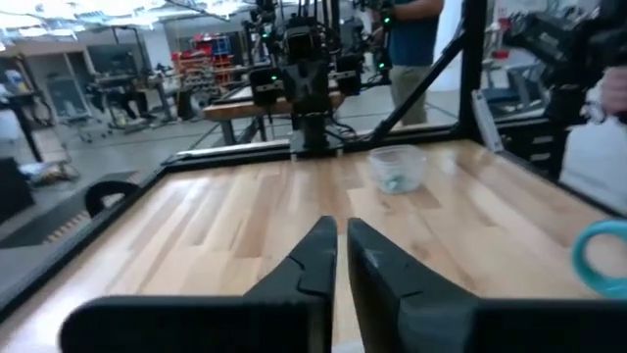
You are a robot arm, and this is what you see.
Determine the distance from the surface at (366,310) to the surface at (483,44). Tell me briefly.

Somewhere around 75.4 centimetres.

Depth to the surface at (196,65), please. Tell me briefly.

Roughly 384.4 centimetres from the viewpoint.

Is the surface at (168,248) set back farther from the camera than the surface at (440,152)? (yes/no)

no

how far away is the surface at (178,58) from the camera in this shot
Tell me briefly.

Depth: 383.7 centimetres.

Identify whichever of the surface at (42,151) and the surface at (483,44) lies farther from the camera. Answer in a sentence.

My answer is the surface at (42,151).

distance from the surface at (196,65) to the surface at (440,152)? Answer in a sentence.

The distance is about 384.4 centimetres.

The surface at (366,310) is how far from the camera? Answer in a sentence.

The surface at (366,310) sits about 8.8 centimetres away.

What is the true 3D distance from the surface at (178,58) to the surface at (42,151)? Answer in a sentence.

They're about 192.9 centimetres apart.

